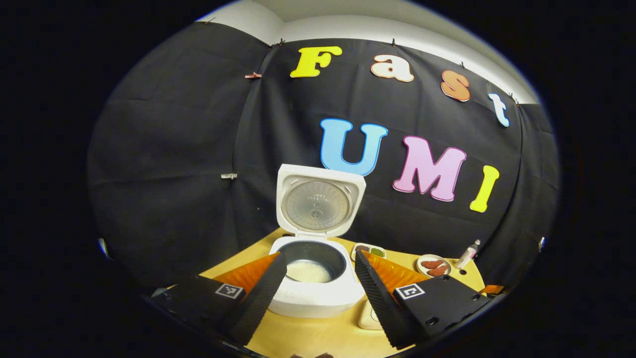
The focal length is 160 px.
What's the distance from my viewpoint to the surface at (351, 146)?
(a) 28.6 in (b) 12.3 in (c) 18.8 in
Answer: a
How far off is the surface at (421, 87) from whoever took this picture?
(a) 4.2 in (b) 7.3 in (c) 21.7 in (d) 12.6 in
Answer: c
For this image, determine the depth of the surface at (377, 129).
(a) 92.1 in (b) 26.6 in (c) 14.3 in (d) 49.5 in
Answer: b
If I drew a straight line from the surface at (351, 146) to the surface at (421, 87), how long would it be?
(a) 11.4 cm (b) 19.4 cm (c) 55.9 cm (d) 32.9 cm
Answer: c
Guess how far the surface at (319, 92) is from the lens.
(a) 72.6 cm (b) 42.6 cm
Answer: a
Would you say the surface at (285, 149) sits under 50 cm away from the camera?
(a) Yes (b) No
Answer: b
